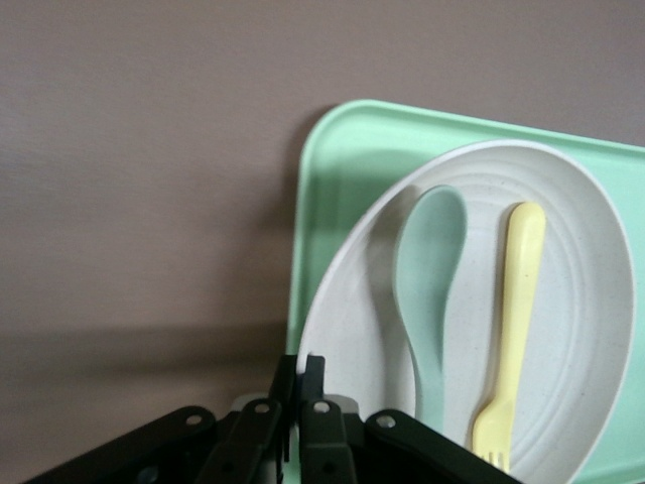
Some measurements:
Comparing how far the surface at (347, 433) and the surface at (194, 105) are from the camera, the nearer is the surface at (347, 433).
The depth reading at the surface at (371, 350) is 7.2 inches.
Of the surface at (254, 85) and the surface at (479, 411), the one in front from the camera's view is the surface at (254, 85).
